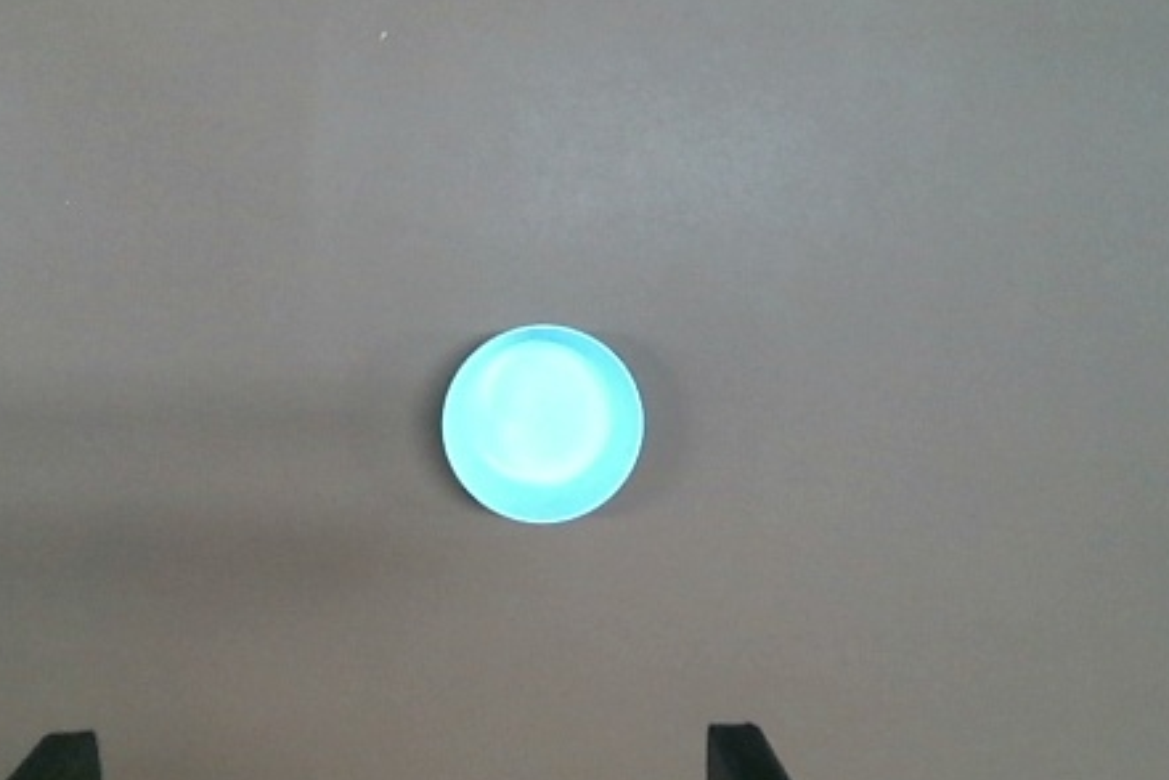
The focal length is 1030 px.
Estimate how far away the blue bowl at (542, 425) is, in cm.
63.1
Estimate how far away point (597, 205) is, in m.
0.64
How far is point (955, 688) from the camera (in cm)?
68.2
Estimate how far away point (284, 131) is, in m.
0.64
